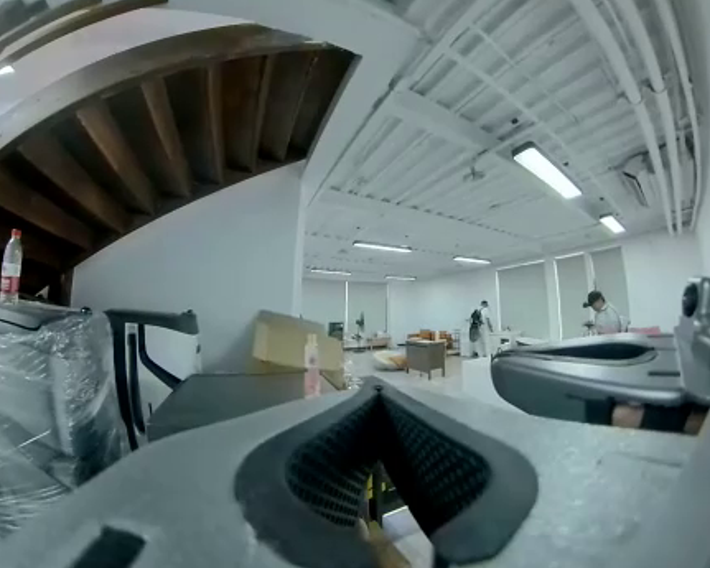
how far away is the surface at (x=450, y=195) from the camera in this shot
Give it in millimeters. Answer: Approximately 2917 millimeters.
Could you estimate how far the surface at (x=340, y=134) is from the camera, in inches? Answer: Approximately 63.1 inches.
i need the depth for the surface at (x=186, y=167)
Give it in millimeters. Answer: Approximately 1429 millimeters.
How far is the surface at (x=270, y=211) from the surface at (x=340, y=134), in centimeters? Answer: Approximately 87.5 centimeters.
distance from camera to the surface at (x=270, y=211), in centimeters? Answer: Approximately 204.0 centimeters.
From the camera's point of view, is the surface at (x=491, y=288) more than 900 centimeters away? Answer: No.
